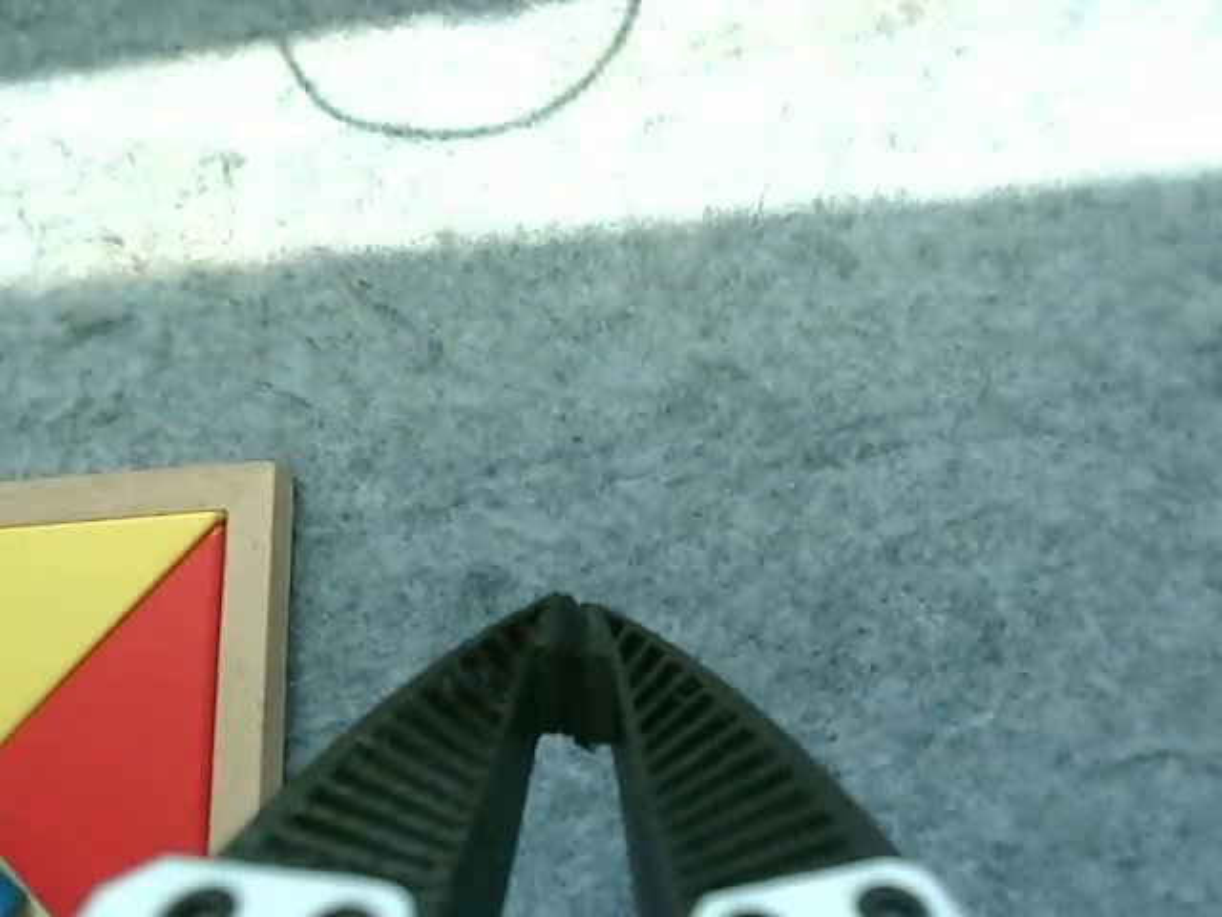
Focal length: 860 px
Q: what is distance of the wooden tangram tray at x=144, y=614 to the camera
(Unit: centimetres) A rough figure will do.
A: 17 centimeters from the camera.
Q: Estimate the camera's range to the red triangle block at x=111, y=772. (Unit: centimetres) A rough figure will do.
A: It's roughly 16 centimeters from the lens.
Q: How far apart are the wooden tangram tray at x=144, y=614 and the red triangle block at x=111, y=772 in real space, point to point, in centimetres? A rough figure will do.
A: Close to 3 centimeters.
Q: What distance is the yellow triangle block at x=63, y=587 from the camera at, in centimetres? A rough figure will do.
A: About 17 centimeters from the camera.
